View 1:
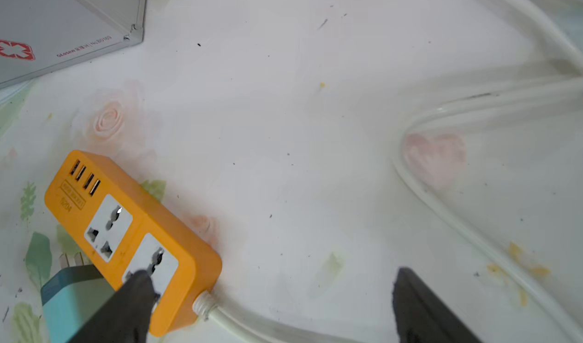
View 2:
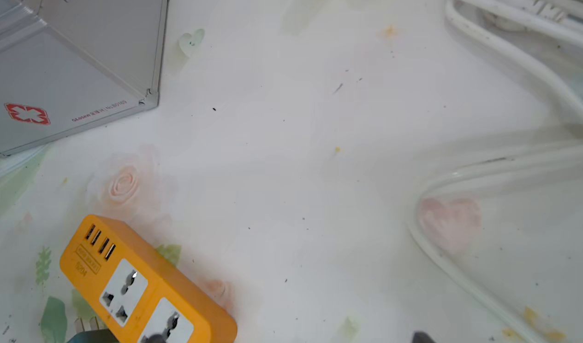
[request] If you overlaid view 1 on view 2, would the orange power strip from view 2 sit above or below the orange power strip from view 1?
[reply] below
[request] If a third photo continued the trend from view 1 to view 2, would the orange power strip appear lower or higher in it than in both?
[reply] lower
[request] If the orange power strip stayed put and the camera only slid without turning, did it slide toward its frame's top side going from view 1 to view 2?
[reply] yes
